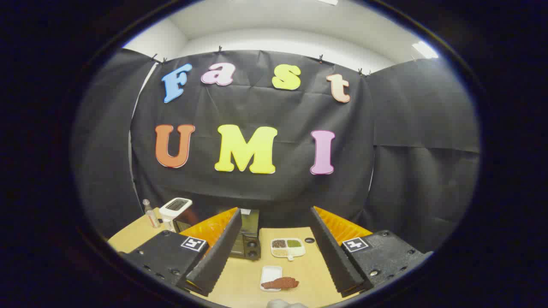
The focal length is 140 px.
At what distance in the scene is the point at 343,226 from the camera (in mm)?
98

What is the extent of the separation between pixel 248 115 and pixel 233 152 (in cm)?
26.3

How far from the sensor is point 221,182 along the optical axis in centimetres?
74.8

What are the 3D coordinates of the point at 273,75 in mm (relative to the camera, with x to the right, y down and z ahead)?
(-27, -651, 785)

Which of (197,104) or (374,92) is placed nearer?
(197,104)

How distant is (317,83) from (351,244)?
1069 mm

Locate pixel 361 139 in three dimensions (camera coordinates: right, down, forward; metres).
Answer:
(0.601, -0.165, 0.876)

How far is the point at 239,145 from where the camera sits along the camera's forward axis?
0.78 meters

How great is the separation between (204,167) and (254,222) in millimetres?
476

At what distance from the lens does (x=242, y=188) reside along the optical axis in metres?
0.76

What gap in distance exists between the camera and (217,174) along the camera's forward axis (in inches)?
29.48

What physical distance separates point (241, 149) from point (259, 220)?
0.46 meters

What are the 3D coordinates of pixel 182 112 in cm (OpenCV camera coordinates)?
(-61.3, -34.7, 70.3)

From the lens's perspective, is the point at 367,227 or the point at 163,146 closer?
the point at 163,146

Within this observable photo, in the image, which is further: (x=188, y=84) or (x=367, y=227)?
(x=367, y=227)

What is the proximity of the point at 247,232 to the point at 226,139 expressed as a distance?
1.915ft

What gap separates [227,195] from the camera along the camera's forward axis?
746 mm

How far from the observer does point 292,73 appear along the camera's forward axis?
0.80m

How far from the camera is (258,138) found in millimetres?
796

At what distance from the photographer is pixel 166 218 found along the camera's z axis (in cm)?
41.5

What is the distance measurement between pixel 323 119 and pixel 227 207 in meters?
0.86
